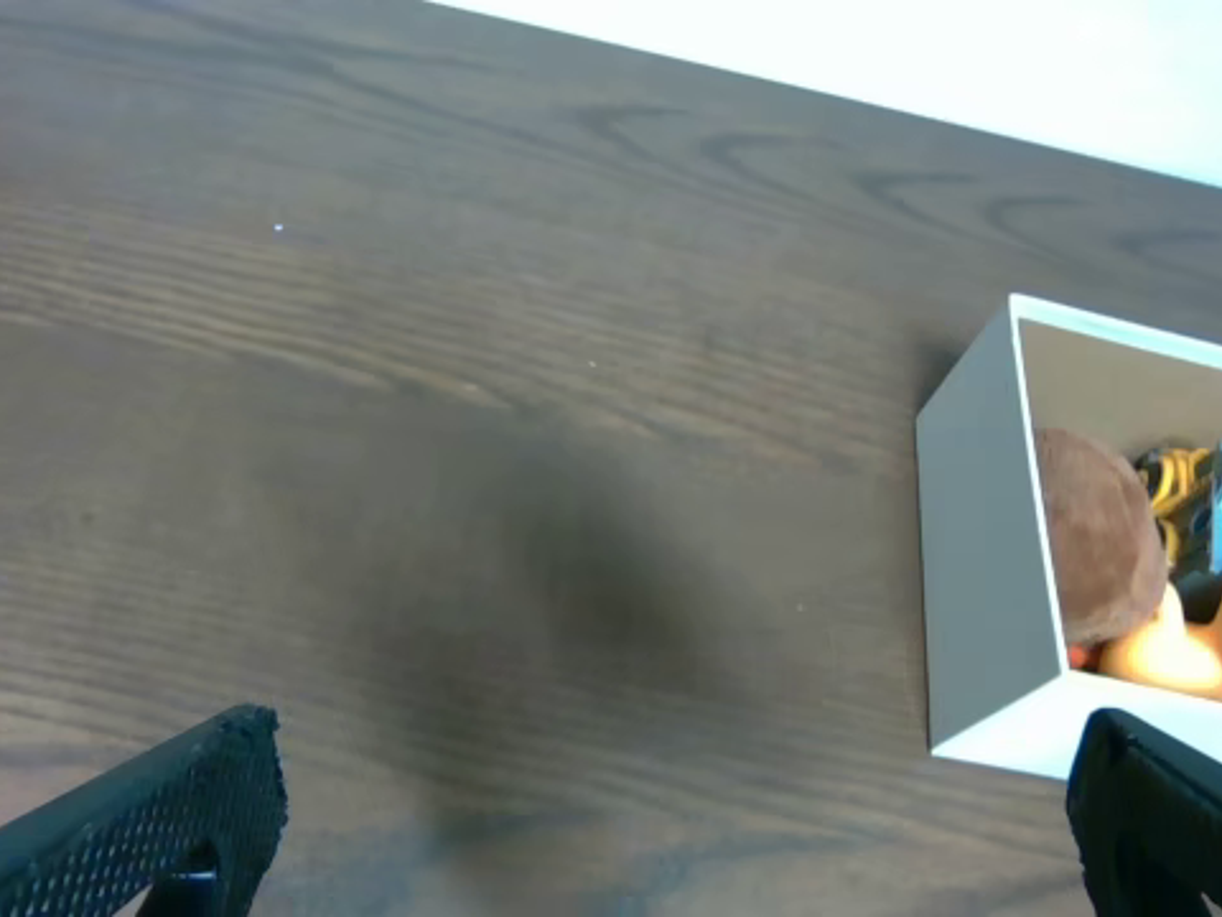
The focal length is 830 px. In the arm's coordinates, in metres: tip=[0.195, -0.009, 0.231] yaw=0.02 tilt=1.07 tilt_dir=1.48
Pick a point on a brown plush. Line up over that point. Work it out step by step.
Brown plush: pixel (1108, 559)
Spot straight below the gripper: below the image
Offset right in the image ≈ 0.222 m
Offset up in the image ≈ 0.134 m
Image right, in the arm's axes = (cos(yaw), sin(yaw)) = (cos(0.02), sin(0.02)) = (1.000, 0.020)
Image up, in the arm's axes = (-sin(yaw), cos(yaw)) = (-0.020, 1.000)
Move = offset right × image right + offset up × image up = 0.222 × (1.000, 0.020) + 0.134 × (-0.020, 1.000) = (0.219, 0.138) m
New position = tip + move = (0.195, -0.009) + (0.219, 0.138) = (0.414, 0.129) m
Distance to move = √(0.219² + 0.138²) = 0.259 m
Lined up already (within 0.02 m)? 0.259 ≥ 0.02, so no
